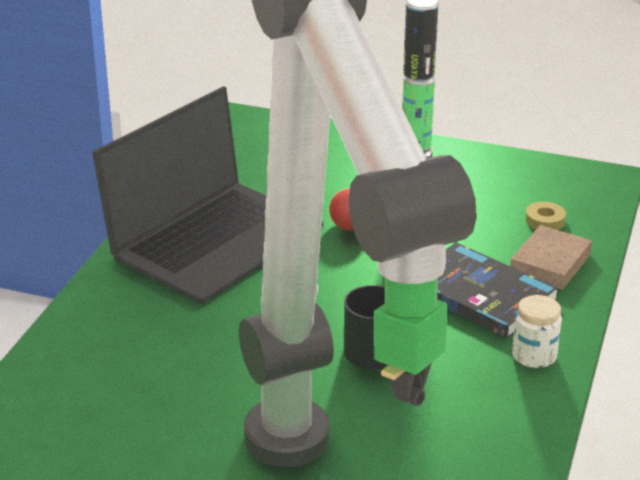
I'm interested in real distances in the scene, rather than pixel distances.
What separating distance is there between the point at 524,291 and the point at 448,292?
0.406 feet

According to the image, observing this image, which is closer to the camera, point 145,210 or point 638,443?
point 145,210

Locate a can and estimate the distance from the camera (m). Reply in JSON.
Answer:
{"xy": [419, 109], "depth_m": 2.253}

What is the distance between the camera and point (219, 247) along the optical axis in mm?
2317

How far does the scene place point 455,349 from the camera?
6.884ft

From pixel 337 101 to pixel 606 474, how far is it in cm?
188.4

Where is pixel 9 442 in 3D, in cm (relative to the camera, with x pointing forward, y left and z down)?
(191.2, 44.0, 28.7)

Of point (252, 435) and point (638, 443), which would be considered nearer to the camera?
point (252, 435)

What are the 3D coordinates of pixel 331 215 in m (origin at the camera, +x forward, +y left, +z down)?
(2.366, -0.020, -0.043)

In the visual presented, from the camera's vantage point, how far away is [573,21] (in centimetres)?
517.3

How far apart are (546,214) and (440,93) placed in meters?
2.275

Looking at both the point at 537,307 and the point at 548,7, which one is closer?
the point at 537,307

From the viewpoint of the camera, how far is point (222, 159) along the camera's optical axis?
2450 millimetres

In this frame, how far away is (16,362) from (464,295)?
28.10 inches

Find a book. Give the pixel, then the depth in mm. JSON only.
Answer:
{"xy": [486, 288], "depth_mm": 2197}

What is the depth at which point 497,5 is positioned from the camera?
17.388 ft

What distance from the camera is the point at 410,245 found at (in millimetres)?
1356

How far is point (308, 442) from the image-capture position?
6.111 feet

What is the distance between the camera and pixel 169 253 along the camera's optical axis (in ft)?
7.547
